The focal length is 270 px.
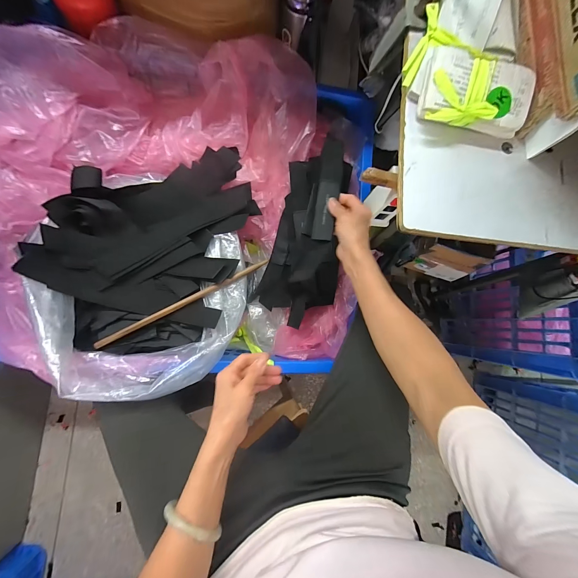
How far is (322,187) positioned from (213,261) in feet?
0.82

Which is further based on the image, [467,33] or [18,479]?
[18,479]

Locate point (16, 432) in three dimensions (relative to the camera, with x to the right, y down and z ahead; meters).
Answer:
(-0.722, 0.379, 0.711)

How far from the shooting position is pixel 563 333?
621 mm

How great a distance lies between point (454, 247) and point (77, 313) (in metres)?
0.88

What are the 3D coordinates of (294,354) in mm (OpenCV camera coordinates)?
(11, 133, 543)

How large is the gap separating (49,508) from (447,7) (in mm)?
1402

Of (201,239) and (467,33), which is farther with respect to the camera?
(201,239)

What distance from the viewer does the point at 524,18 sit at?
1.001 feet

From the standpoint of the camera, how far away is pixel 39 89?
0.49m

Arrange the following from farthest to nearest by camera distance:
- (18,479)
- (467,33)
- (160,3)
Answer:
(18,479) → (160,3) → (467,33)

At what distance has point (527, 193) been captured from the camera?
0.31 meters

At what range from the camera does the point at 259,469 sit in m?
0.41

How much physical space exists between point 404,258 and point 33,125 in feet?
2.58

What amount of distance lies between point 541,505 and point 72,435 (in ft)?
3.60

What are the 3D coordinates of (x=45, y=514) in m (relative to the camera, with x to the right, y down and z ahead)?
(-0.725, 0.671, 0.799)

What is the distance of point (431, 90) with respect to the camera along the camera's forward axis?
280mm

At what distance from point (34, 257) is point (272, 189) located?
44.8cm

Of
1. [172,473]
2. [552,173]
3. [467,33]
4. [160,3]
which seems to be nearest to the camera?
[467,33]

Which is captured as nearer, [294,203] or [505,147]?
[505,147]

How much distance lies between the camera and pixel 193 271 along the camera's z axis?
52.5cm

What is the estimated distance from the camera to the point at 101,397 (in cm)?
40.1

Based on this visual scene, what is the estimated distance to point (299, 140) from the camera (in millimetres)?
563
